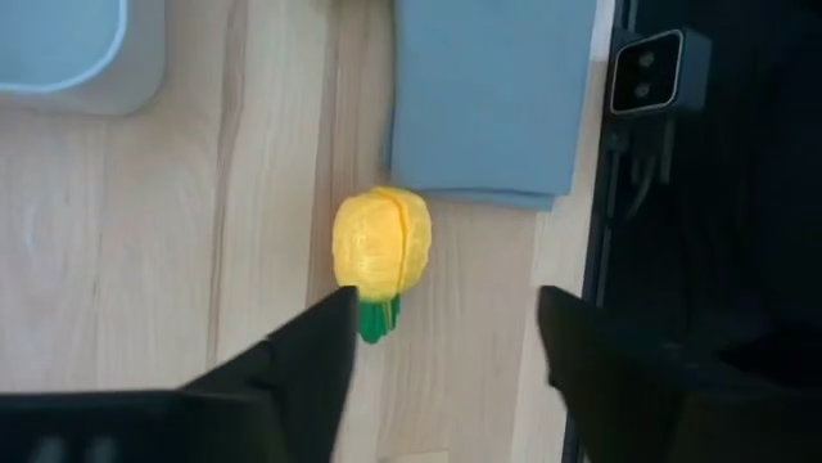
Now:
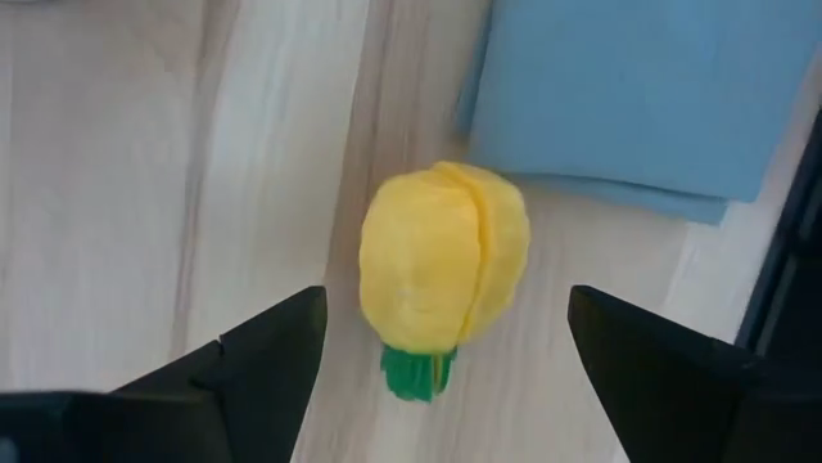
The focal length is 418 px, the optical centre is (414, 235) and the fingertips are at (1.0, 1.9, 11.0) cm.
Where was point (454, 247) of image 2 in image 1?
[387, 232]
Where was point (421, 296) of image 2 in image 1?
[372, 262]
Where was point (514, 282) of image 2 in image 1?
[425, 250]
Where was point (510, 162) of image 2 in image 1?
[417, 181]
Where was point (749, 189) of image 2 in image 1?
[563, 186]
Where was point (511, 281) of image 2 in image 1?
[423, 249]
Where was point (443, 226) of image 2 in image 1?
[380, 221]
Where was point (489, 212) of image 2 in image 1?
[406, 211]
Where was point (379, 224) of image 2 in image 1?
[342, 223]
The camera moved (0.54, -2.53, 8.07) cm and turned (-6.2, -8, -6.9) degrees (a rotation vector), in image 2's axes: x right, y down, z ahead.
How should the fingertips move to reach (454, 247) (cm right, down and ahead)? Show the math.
Match in image 1: (387, 232)
Lens distortion: small
With the camera's turn undone = (387, 232) rotated by (6.2, 8, 6.9) degrees = (449, 187)
Disparity in y = 187 - 247 = -60 px
Pixels from centre = 187 - 235 = -48 px
Depth = (focal length * move down - pixels from centre * move ahead) / disparity = (418 * (-2.53) - (-48) * 8.07) / (-60) = (-1057.54 - (-387.36)) / (-60) = -670.18 / (-60) = 11.2 cm
Right of the camera = (x - centre x) * depth / focal length = (454 - 414) * 11.2 / 418 = 1.1 cm
Down from the camera = (y - centre y) * depth / focal length = (247 - 235) * 11.2 / 418 = 0.3 cm
Offset = (right, down, depth) - fingertips = (1.1, 0.3, 11.2) - (1.0, 1.9, 11.0) = (0.1, -1.6, 0.2) cm
Would closing now pinch that exact spot? maybe
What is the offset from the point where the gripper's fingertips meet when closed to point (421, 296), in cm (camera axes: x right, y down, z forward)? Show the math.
Match in image 1: (372, 262)
Lens distortion: small
With the camera's turn undone = (372, 262) rotated by (6.2, 8, 6.9) degrees = (430, 215)
Disparity in y = 215 - 296 = -81 px
Pixels from centre = 215 - 235 = -20 px
Depth = (focal length * move down - pixels from centre * move ahead) / disparity = (418 * (-2.53) - (-20) * 8.07) / (-81) = (-1057.54 - (-161.4)) / (-81) = -896.14 / (-81) = 11.1 cm
Right of the camera = (x - centre x) * depth / focal length = (421 - 414) * 11.1 / 418 = 0.2 cm
Down from the camera = (y - centre y) * depth / focal length = (296 - 235) * 11.1 / 418 = 1.6 cm
Offset = (right, down, depth) - fingertips = (0.2, 1.6, 11.1) - (1.0, 1.9, 11.0) = (-0.8, -0.3, 0.1) cm
Would closing now pinch that exact spot? yes
